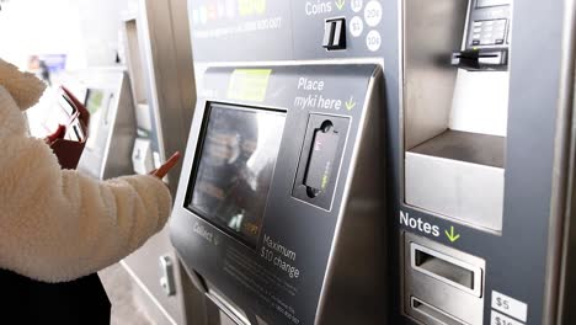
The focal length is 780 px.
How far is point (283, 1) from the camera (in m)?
1.641
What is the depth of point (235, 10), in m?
1.804
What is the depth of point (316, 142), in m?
1.541
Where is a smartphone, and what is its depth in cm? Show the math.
Pixel: (65, 118)
Edge pixels: (58, 90), (76, 140)
Size in pixels = √((76 - 58)² + (140 - 90)²) = 53 px
Real size ≈ 12.5 cm
Distance from the camera = focal length · real size / size in pixels = 780 · 12.5 / 53 = 184.0 cm
